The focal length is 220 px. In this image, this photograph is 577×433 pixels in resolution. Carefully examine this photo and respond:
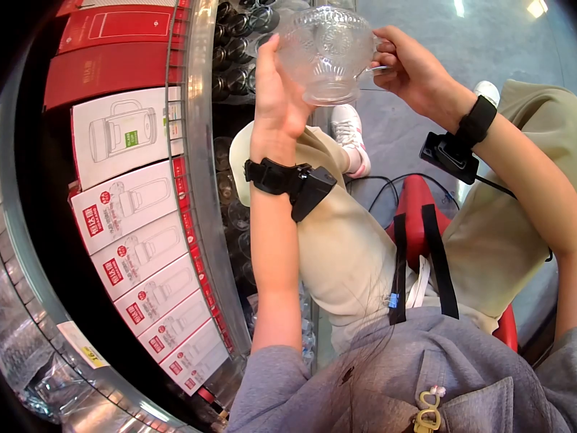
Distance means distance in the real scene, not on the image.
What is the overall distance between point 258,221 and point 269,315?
0.125 metres

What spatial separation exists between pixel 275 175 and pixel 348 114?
0.545 metres

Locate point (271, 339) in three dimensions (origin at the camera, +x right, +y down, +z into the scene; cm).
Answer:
(-2.4, 15.0, 24.4)

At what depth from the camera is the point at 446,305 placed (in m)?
0.275

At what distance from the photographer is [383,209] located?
739mm

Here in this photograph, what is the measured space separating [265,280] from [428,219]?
0.352 metres

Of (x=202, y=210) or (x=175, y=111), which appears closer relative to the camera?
(x=175, y=111)

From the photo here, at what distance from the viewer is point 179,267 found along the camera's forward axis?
0.361 meters

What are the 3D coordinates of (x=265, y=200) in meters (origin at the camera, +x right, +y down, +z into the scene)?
(-0.026, -0.017, 0.250)

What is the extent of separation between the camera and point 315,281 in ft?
1.162

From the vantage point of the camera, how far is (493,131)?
0.408 feet

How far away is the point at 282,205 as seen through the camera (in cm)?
25.6

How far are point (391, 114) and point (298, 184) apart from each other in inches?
22.87

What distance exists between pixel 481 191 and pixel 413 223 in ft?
0.658

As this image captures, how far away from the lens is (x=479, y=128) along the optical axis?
0.134 m

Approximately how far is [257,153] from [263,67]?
91mm

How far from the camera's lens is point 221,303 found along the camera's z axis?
1.481ft

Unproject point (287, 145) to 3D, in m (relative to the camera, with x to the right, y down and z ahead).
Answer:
(-0.002, -0.076, 0.231)

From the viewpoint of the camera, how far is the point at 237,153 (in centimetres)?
30.7
